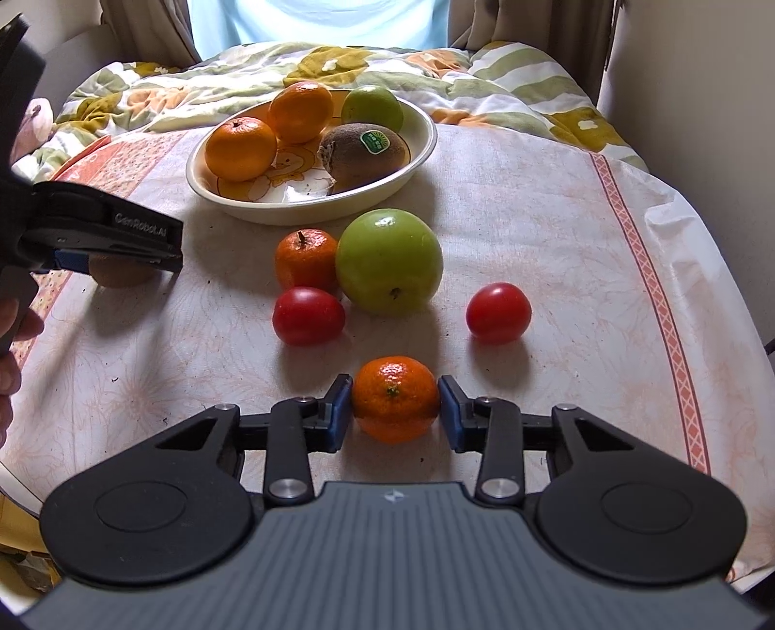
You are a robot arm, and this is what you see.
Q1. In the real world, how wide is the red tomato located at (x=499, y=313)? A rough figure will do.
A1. 0.03 m

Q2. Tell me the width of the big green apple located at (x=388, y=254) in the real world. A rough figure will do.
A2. 0.05 m

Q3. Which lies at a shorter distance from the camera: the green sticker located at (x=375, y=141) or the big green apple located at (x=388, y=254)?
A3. The big green apple

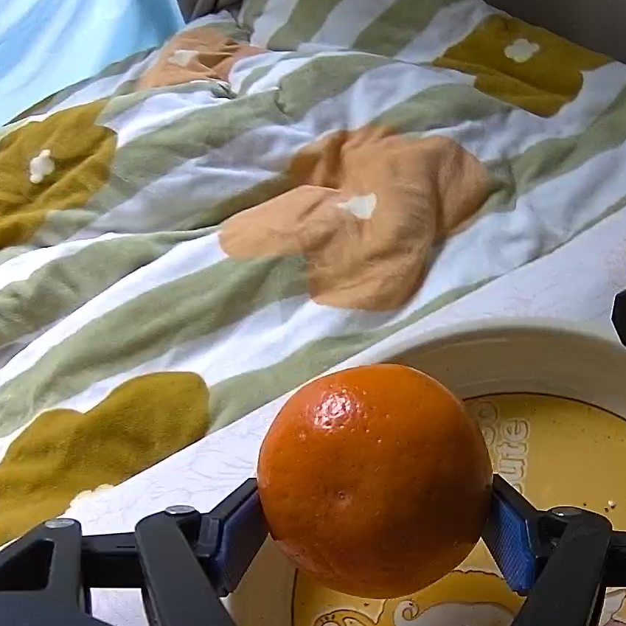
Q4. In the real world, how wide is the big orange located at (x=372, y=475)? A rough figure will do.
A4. 0.05 m

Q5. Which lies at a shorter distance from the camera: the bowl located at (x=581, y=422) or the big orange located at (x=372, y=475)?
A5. The big orange

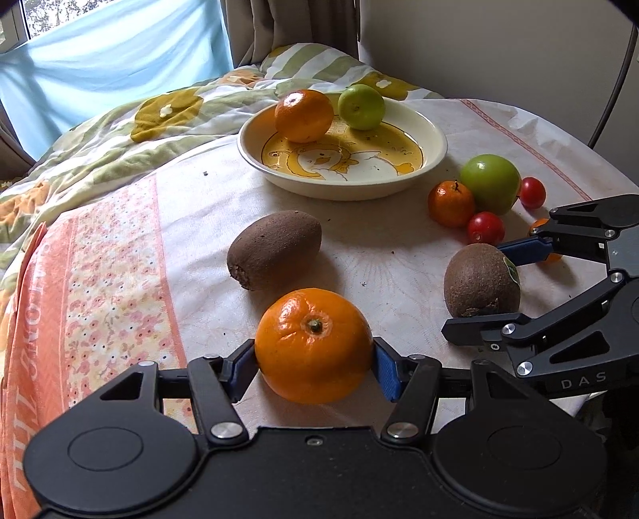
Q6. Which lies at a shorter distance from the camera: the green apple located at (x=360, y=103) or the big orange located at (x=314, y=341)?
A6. The big orange

